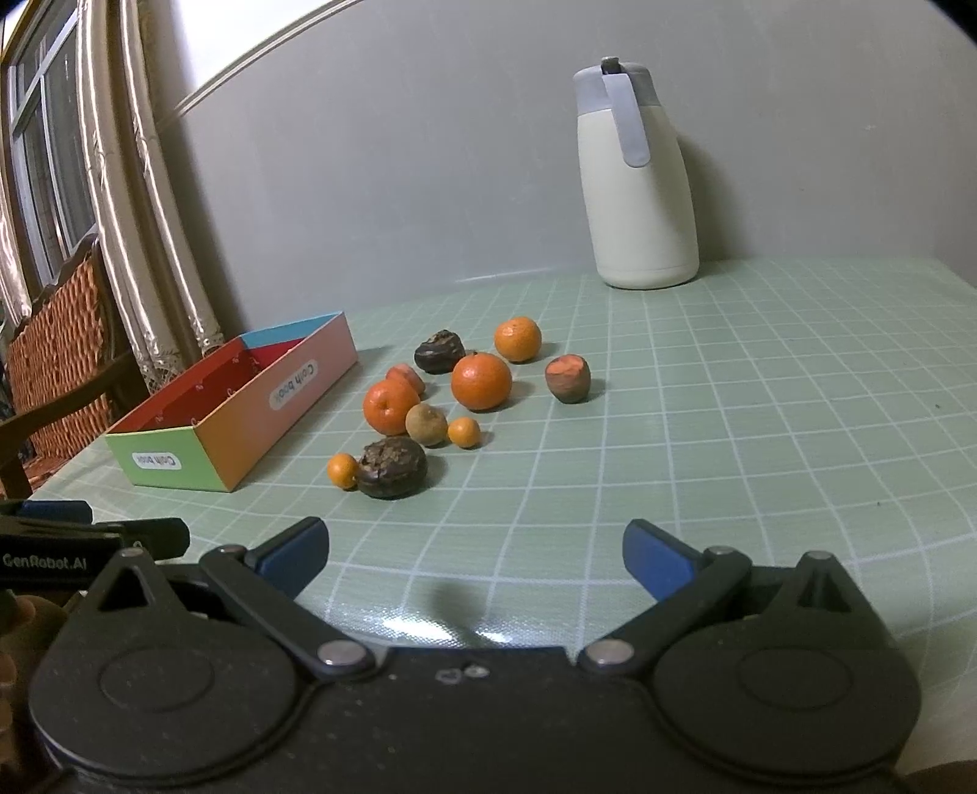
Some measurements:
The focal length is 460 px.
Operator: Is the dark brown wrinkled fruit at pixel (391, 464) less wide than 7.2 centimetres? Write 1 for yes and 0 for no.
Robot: 1
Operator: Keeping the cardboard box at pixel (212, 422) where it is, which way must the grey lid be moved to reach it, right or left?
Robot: Left.
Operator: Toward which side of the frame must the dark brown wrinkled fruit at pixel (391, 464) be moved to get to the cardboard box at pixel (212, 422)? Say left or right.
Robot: Left.
